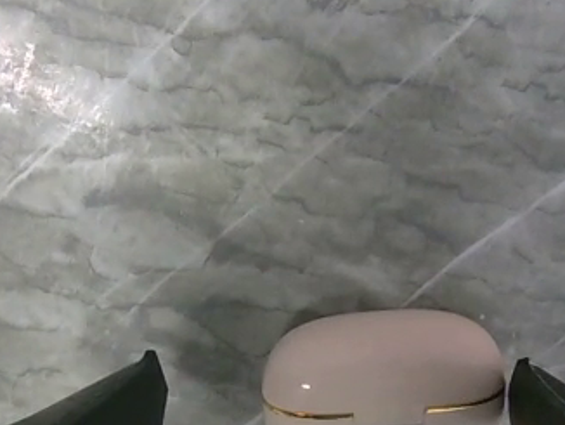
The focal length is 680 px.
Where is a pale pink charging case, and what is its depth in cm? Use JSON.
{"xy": [382, 399], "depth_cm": 14.1}
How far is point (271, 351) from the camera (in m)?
0.151
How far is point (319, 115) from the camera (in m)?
0.136
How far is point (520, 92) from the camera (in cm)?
13.6
